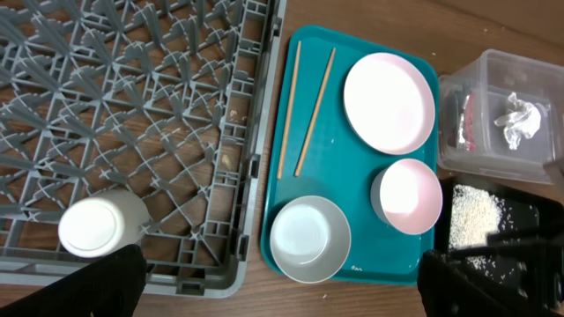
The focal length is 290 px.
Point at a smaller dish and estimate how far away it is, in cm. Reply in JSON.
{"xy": [310, 232], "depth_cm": 44.6}
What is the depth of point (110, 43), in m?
0.402
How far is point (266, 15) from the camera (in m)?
0.459
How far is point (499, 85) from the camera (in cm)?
58.5
